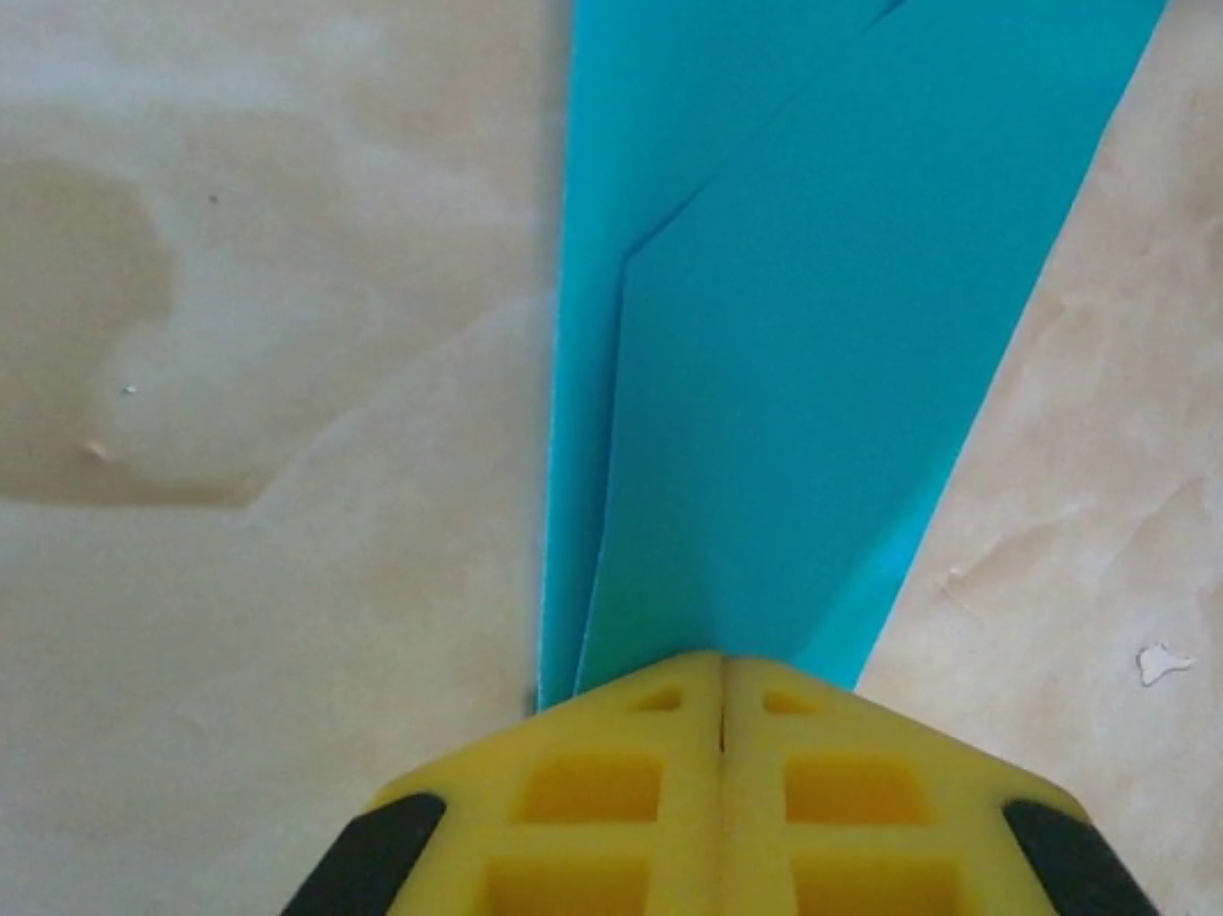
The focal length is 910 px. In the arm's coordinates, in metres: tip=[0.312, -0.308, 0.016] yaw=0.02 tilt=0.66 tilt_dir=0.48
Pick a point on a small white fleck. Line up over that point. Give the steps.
Small white fleck: pixel (1155, 662)
Spot straight below the gripper: (712, 694)
Error right in the picture ≈ 0.085 m
Error up in the picture ≈ -0.021 m (measured in the arm's xy plane; from this camera angle, the point appears above the landing spot)
Picture right, in the arm's axes = (cos(yaw), sin(yaw)) = (cos(0.02), sin(0.02)) = (1.000, 0.020)
Picture up, in the arm's axes = (-sin(yaw), cos(yaw)) = (-0.020, 1.000)
Move = error right · picture right + error up · picture up = 0.085 · (1.000, 0.020) + (-0.021) · (-0.020, 1.000) = (0.085, -0.019) m
Goal = tip + move = (0.312, -0.308) + (0.085, -0.019) = (0.397, -0.327) m
Distance to move = √(0.085² + (-0.019)²) = 0.087 m
Lined up to begin with (within 0.02 m)? 0.087 ≥ 0.02, so no
